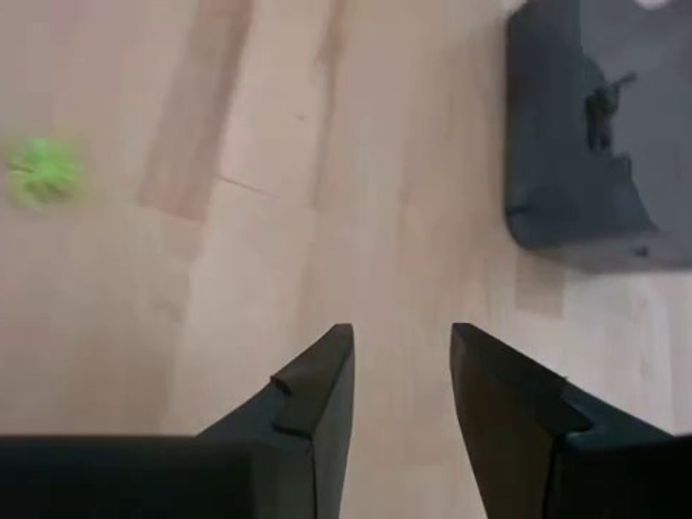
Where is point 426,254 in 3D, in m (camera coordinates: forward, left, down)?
(0.253, -0.043, -0.003)

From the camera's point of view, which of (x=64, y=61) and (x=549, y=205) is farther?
(x=549, y=205)

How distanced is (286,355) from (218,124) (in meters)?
0.103

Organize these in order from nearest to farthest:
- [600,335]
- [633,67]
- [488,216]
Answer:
[488,216], [600,335], [633,67]

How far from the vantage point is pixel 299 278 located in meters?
0.211

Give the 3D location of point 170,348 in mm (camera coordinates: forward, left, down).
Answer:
(178, 66, 33)

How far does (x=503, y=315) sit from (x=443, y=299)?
0.049 meters

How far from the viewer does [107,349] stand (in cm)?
16.7

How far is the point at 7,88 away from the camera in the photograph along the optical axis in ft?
0.536

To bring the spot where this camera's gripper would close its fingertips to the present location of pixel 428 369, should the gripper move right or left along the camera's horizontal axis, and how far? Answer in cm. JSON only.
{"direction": "right", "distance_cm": 3.0}

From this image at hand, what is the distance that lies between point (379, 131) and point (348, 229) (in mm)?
59

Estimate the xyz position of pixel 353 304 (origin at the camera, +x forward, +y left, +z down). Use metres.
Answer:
(0.224, -0.004, 0.022)

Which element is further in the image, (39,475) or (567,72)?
(567,72)

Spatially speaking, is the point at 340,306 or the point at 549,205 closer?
the point at 340,306

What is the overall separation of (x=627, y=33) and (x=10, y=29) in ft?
1.256

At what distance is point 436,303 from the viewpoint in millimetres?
251

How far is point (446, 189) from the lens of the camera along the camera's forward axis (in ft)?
0.881

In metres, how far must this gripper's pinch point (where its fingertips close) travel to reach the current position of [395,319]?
0.127

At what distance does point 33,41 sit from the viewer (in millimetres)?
170

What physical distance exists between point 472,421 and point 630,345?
322 mm

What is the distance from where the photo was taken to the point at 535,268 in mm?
300

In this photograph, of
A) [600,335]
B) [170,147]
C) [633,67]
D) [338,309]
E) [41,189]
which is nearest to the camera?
[41,189]

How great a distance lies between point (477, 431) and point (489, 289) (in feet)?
0.648

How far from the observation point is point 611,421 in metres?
0.061

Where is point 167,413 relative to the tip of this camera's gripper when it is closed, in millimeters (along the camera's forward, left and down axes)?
(65, 79, 38)

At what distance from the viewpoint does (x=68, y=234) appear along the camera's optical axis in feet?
0.545

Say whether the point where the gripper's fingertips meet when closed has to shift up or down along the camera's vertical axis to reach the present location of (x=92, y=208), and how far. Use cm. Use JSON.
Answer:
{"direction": "up", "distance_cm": 3.7}
